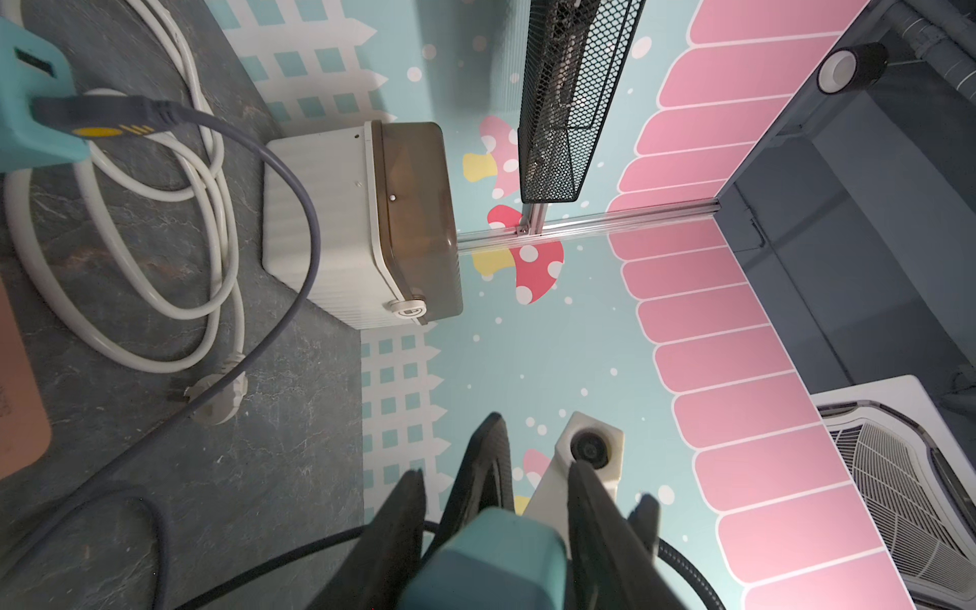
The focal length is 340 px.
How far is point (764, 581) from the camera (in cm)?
58.7
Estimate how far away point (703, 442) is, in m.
0.676
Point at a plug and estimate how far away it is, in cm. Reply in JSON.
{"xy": [221, 407], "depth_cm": 25.2}
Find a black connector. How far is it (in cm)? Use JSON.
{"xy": [127, 111], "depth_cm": 12.0}
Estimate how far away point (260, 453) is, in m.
0.326
